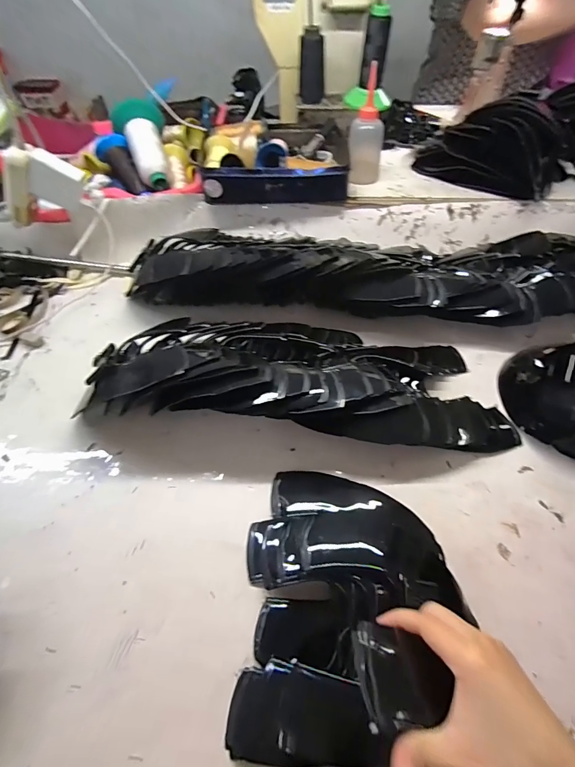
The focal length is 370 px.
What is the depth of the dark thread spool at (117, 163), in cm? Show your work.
Endpoints: (109, 134), (135, 195)
Actual size ≈ 11.8 cm
Size in pixels = √((135 - 109)² + (195 - 134)²) = 66 px
Depth = focal length × actual size / size in pixels = 370 × 11.8 / 66 = 66.2 cm
